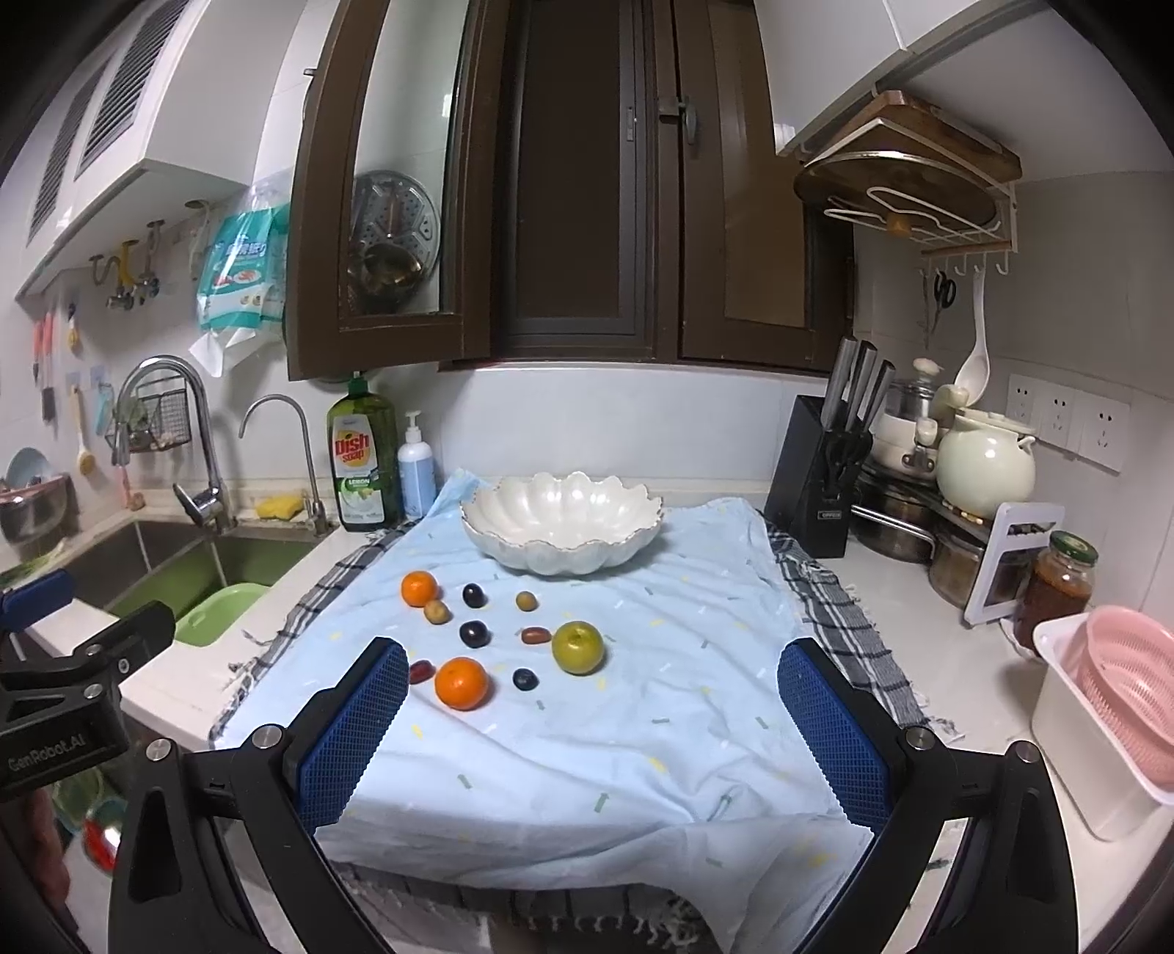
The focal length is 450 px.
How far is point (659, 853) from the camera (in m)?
0.218
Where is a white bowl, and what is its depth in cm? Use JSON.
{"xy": [544, 525], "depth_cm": 71.0}
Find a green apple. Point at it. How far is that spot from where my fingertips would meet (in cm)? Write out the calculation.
Where the fingertips would meet: pixel (596, 629), depth ≈ 12.9 cm
Green apple: pixel (577, 647), depth ≈ 38.5 cm
Forward = object depth - fingertip depth = 38.5 - 12.9 = 25.6 cm
Right of the fingertips ≈ -1.5 cm
Down from the fingertips ≈ 8.9 cm
Total distance = √(forward² + right² + down²) = √(25.6² + (-1.5)² + 8.9²) = 27.1 cm
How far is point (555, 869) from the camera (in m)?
0.212
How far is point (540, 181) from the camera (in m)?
0.723
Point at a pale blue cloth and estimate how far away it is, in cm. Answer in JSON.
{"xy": [670, 770], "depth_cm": 28.1}
